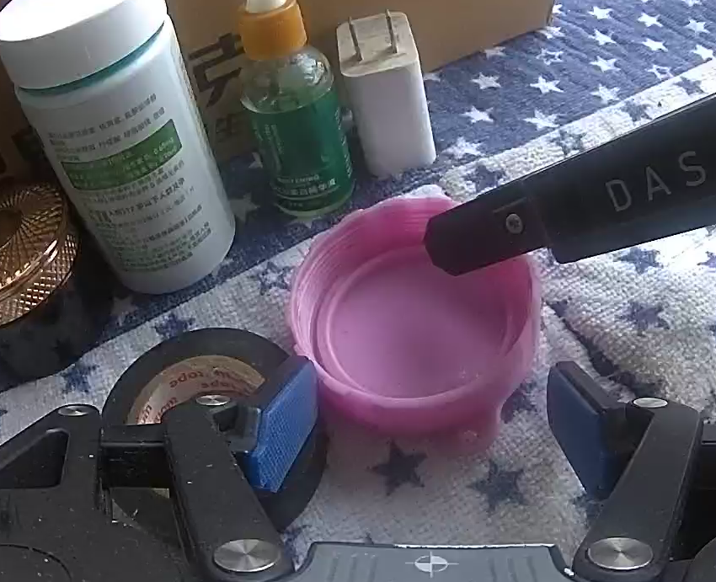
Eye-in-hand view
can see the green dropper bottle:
yes
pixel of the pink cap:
(x=416, y=327)
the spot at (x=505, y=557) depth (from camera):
6.2 cm
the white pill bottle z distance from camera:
16.2 cm
